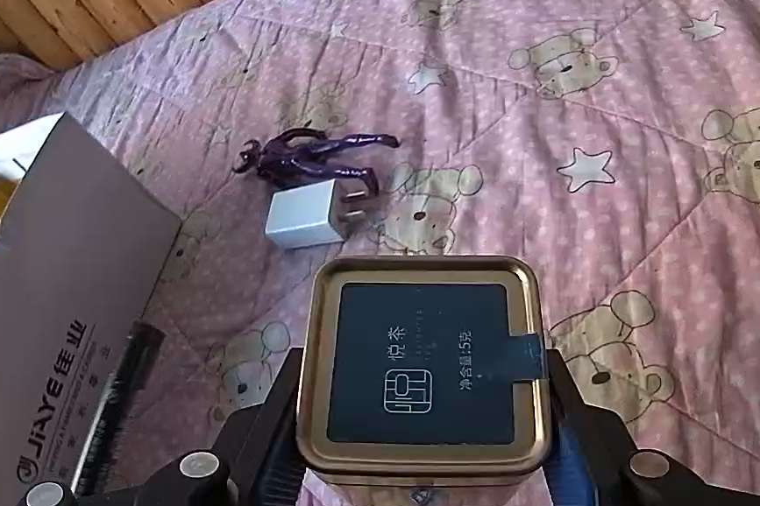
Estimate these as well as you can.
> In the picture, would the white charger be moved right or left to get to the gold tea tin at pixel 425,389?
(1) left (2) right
(2)
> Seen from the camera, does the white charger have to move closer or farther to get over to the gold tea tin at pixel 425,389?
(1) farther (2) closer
(2)
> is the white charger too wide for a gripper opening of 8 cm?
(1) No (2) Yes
(1)
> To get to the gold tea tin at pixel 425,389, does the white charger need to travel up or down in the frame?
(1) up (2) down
(2)
